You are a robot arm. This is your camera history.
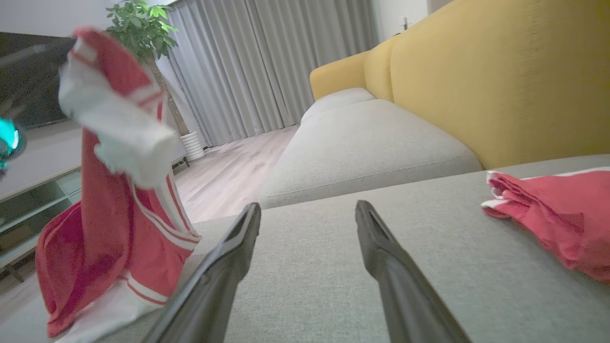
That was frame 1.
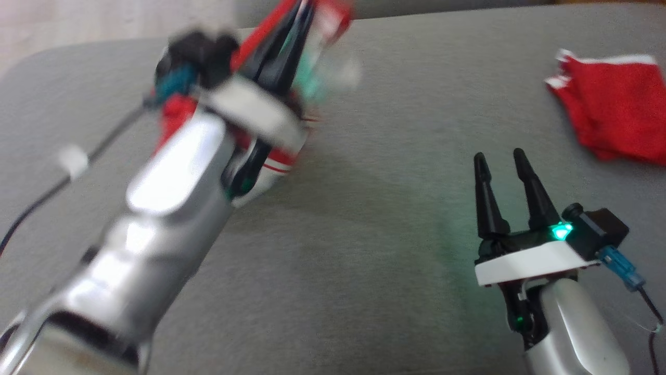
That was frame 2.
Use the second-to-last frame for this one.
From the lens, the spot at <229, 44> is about 3296mm away.
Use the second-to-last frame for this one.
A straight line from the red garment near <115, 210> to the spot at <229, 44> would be 3801mm long.
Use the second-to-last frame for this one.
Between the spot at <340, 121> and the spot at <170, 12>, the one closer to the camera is the spot at <340, 121>.
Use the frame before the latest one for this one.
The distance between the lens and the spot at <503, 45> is 417mm.
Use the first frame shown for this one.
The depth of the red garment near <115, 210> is 249mm.
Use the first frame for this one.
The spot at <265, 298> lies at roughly 235mm from the camera.
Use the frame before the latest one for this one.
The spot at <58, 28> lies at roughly 2039mm from the camera.
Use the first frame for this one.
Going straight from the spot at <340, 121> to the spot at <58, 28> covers 2928mm.
